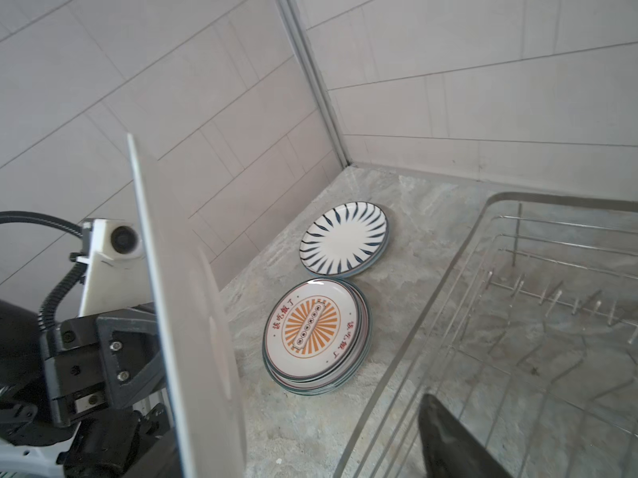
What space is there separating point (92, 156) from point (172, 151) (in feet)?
0.468

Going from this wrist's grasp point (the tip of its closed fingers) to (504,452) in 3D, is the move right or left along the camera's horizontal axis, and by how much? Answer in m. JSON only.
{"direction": "right", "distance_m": 0.203}

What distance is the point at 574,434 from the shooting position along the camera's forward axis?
269mm

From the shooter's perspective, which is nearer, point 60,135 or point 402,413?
point 402,413

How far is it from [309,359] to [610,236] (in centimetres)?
46.1

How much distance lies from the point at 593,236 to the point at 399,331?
302mm

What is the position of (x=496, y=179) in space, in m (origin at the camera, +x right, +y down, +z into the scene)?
(0.357, -0.109, 0.560)

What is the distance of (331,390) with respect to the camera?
1.233ft

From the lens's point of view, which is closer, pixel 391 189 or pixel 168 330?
pixel 168 330

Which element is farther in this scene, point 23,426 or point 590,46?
point 590,46

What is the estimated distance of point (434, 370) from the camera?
1.184ft

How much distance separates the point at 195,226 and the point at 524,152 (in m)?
0.706

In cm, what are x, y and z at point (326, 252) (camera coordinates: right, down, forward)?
(1.5, 3.1, 58.8)

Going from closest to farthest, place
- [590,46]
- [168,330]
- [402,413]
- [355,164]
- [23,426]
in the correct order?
[168,330], [23,426], [402,413], [590,46], [355,164]

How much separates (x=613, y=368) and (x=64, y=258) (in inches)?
34.86

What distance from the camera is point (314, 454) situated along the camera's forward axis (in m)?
0.349

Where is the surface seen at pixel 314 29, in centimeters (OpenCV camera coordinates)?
(-1.2, -45.3, 65.6)

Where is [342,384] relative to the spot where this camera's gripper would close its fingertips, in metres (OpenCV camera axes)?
(0.037, 0.140, 0.284)

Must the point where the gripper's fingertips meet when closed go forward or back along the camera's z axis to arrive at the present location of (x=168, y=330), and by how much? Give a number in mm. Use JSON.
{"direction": "back", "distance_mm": 37}

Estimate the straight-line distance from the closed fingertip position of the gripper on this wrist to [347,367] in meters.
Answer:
0.314

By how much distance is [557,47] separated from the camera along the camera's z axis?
386 mm

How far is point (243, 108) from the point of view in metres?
0.671

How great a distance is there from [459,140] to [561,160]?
167 mm

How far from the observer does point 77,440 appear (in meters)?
0.315

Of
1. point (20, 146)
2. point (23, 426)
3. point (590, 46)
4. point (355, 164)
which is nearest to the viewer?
point (23, 426)

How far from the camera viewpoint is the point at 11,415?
22.1 centimetres

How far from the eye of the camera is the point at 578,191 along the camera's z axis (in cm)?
46.9
